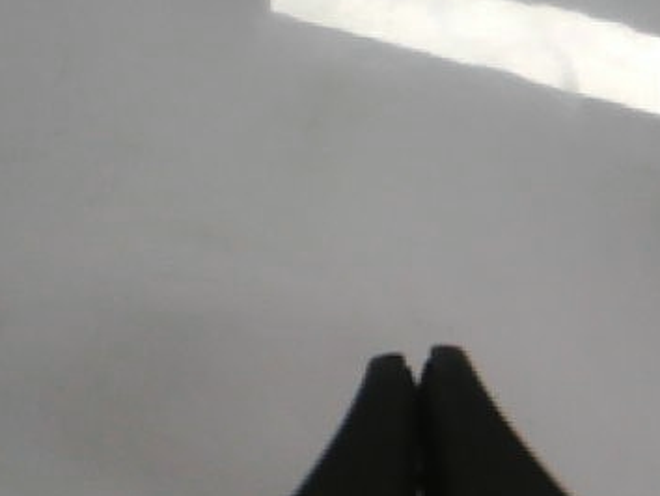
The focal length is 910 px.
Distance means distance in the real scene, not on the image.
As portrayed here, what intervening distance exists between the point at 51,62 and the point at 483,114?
10.2 cm

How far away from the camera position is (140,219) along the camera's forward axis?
0.21 metres

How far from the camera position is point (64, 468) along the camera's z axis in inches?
8.02

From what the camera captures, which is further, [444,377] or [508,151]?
[508,151]

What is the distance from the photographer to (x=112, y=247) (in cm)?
21.1

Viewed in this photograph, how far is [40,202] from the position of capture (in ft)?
0.70

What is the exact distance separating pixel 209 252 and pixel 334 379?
40 millimetres

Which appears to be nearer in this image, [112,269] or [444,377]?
[444,377]

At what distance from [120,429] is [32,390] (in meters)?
0.02

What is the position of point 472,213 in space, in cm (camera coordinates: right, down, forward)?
(3.4, -0.8, 21.4)

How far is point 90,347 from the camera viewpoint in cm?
20.7

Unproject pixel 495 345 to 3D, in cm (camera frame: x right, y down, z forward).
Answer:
(3.8, 2.2, 20.8)

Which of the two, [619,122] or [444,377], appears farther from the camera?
[619,122]

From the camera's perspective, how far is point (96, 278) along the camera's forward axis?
210mm

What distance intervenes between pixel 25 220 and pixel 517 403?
0.12 m

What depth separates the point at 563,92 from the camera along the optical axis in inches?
8.60

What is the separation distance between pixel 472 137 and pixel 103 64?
89mm

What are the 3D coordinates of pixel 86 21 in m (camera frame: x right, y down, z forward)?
(-0.057, -0.053, 0.219)

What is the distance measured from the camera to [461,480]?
85 mm

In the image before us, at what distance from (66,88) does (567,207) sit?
4.74 inches

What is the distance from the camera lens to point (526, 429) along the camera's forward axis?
0.670 ft
